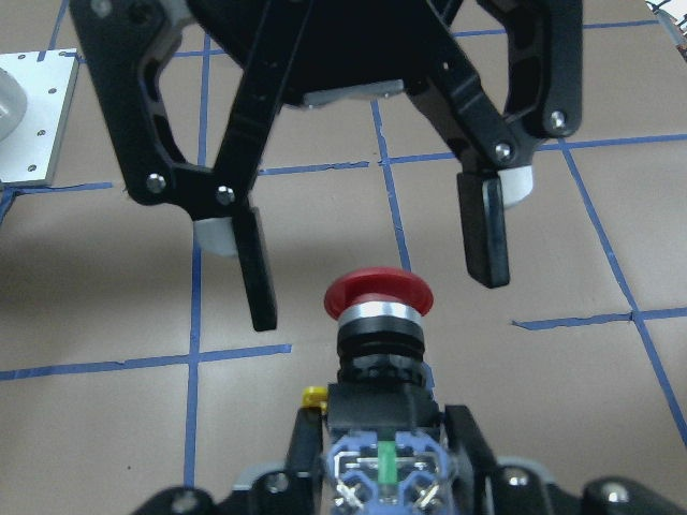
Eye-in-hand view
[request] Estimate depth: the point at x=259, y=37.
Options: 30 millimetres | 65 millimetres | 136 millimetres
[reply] 136 millimetres
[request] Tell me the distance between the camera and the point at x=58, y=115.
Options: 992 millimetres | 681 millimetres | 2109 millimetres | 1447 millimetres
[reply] 681 millimetres
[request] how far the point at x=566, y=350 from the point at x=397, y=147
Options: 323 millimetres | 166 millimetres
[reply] 323 millimetres
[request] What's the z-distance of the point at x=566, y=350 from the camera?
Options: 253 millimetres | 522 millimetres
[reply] 522 millimetres
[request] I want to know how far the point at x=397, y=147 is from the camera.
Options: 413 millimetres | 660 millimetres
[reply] 660 millimetres
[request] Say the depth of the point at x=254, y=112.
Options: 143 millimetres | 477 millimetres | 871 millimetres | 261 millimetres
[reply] 143 millimetres
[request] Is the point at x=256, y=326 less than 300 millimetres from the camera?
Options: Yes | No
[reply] Yes
